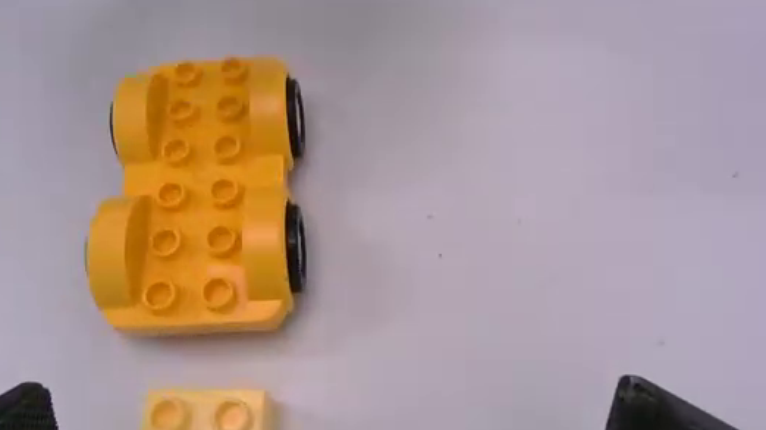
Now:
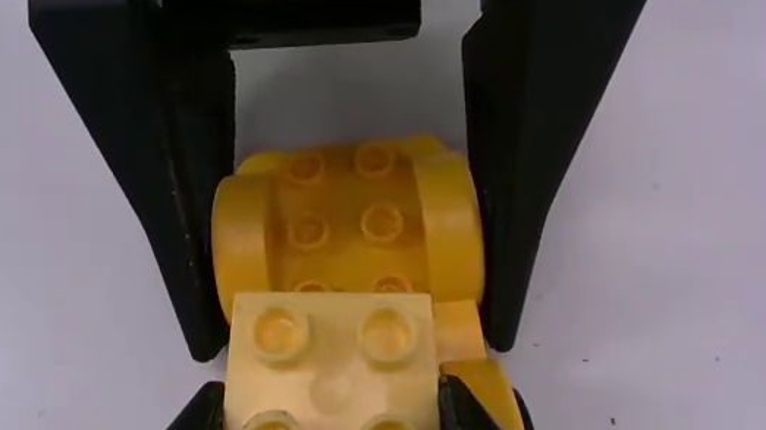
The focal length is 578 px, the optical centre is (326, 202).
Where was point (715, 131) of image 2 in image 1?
[551, 95]
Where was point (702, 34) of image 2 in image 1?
[558, 28]
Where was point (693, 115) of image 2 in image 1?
[538, 83]
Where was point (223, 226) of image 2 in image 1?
moved
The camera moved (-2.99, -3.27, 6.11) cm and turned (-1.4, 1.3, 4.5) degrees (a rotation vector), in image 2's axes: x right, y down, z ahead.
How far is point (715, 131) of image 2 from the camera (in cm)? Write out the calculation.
In image 1: (551, 95)
Lens distortion: small
Without the rotation = (551, 95) rotated by (1.4, -1.3, -4.5) degrees = (528, 64)
Shift in x = 528 - 715 = -187 px
Pixels from centre = 528 - 326 = 202 px
Depth = (focal length * move right - pixels from centre * move ahead) / shift = (578 * (-2.99) - 202 * 6.11) / (-187) = (-1728.22 - 1234.22) / (-187) = -2962.44 / (-187) = 15.8 cm
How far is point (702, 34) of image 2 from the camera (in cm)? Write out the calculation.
In image 1: (558, 28)
Lens distortion: small
Without the rotation = (558, 28) rotated by (1.4, -1.3, -4.5) degrees = (530, -3)
Shift in x = 530 - 702 = -172 px
Pixels from centre = 530 - 326 = 204 px
Depth = (focal length * move right - pixels from centre * move ahead) / shift = (578 * (-2.99) - 204 * 6.11) / (-172) = (-1728.22 - 1246.44) / (-172) = -2974.66 / (-172) = 17.3 cm
